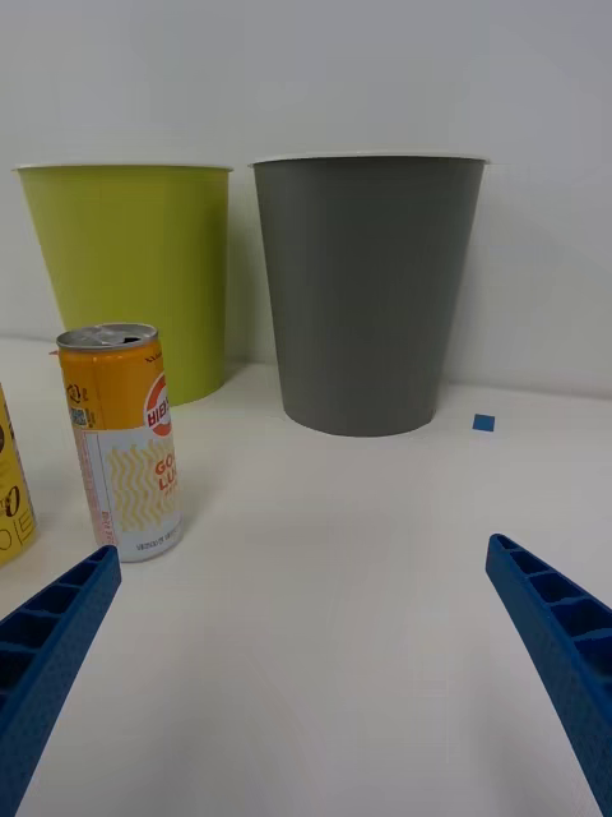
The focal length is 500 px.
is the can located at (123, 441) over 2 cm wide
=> yes
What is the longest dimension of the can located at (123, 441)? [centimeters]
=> around 14.0 cm
